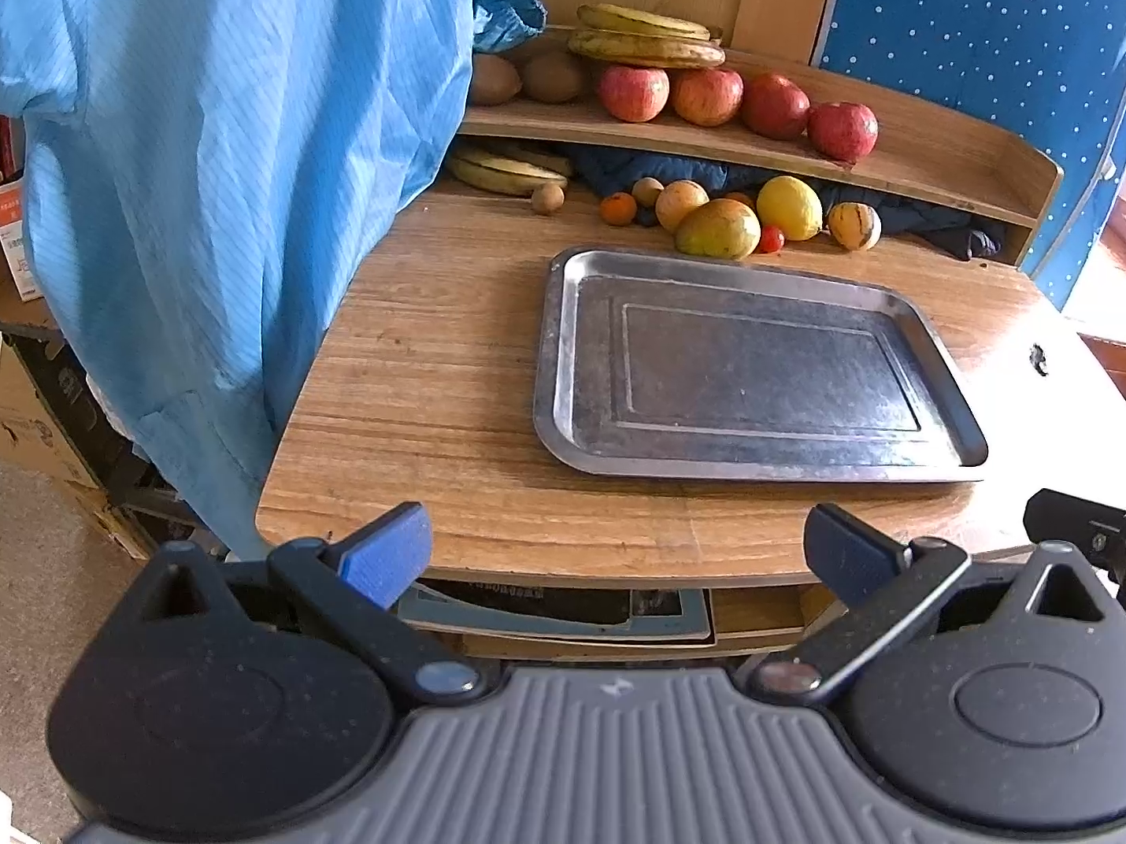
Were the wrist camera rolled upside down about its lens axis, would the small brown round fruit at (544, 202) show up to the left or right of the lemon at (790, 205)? right
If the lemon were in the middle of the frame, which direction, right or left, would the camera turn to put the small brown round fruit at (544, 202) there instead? left
